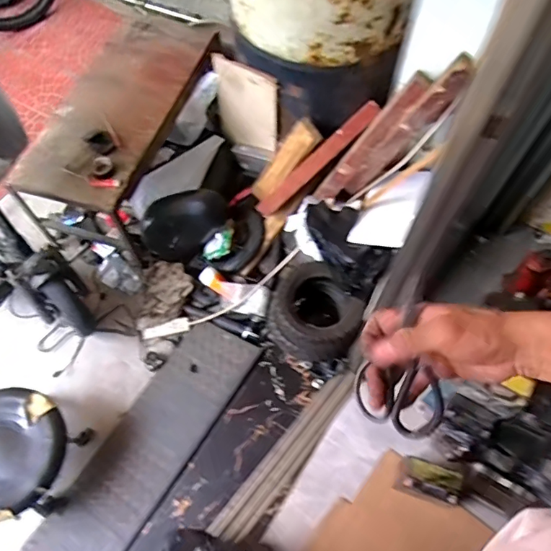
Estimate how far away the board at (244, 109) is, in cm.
162.1
